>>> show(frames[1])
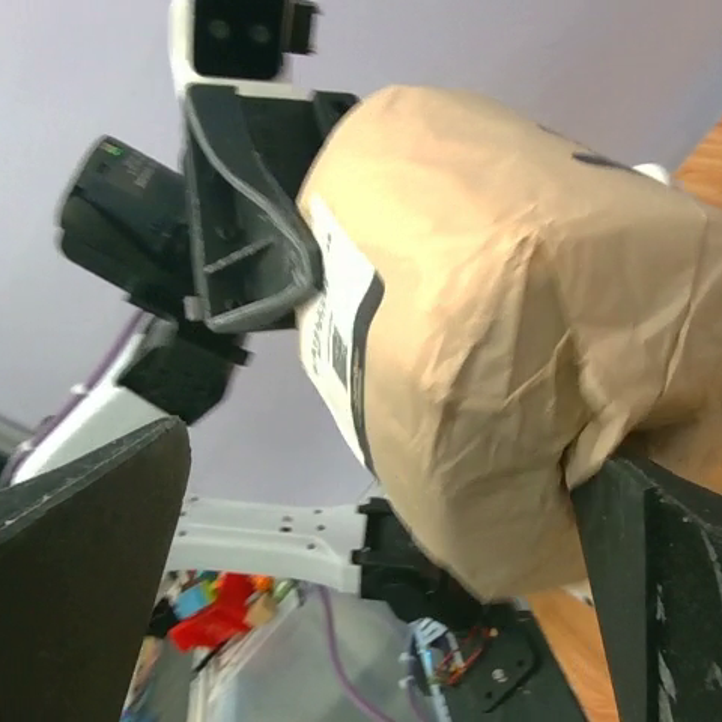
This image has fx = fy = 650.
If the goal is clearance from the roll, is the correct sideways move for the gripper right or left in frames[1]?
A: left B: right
A
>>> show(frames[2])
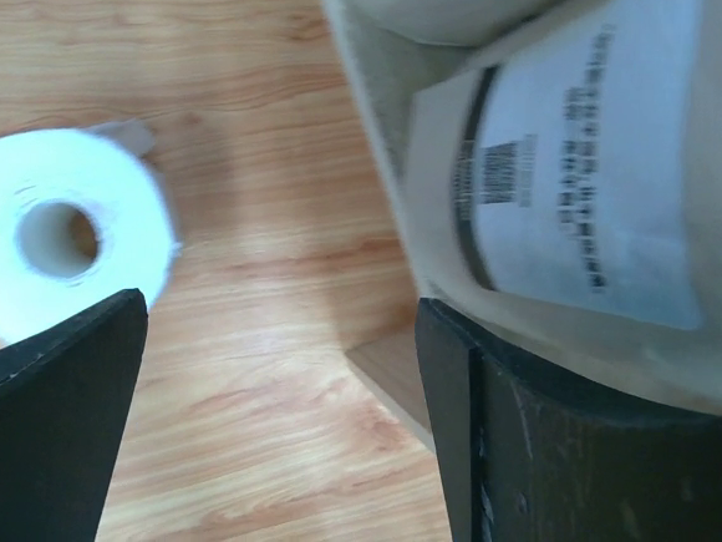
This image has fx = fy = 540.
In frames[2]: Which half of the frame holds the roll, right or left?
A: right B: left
B
